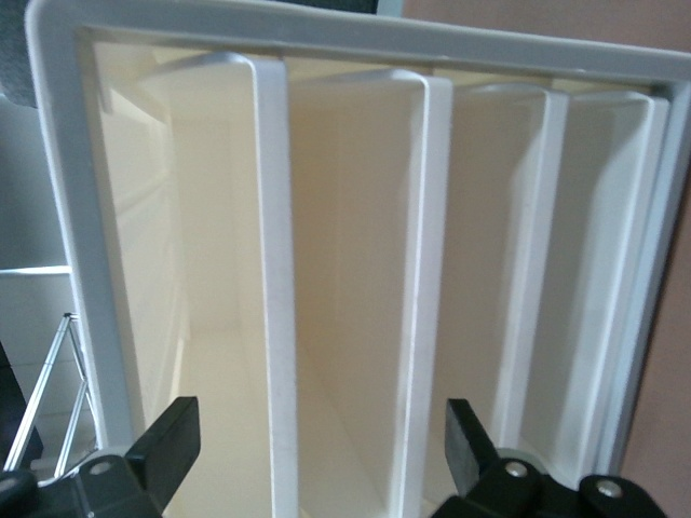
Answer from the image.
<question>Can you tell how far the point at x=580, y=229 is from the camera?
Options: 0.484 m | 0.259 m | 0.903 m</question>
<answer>0.259 m</answer>
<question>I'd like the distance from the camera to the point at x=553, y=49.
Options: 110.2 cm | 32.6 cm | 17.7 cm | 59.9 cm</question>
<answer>17.7 cm</answer>
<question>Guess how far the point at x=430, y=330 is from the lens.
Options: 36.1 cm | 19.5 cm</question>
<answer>19.5 cm</answer>
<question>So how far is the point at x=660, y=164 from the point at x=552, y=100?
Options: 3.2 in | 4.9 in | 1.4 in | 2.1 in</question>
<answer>3.2 in</answer>
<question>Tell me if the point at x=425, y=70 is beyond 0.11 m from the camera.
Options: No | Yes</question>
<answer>Yes</answer>
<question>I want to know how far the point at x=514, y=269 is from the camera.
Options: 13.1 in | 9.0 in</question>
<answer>9.0 in</answer>
